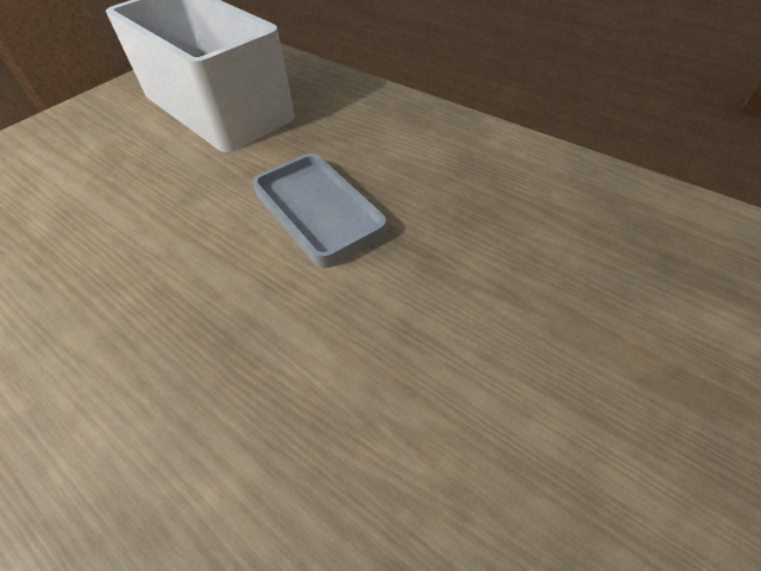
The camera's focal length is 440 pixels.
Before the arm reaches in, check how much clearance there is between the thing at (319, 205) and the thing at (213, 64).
6 cm
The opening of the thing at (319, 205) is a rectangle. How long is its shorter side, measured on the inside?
5 cm
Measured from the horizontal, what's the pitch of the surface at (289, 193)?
0 deg
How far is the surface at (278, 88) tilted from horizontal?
90 deg
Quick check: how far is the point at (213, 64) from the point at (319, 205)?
12 cm
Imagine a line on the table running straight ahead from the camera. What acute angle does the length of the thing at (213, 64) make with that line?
43 deg
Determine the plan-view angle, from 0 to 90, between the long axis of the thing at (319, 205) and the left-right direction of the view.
54 deg
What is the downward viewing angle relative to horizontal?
52 deg
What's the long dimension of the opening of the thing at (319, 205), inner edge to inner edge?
9 cm
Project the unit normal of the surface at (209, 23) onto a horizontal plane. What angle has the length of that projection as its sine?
90 deg
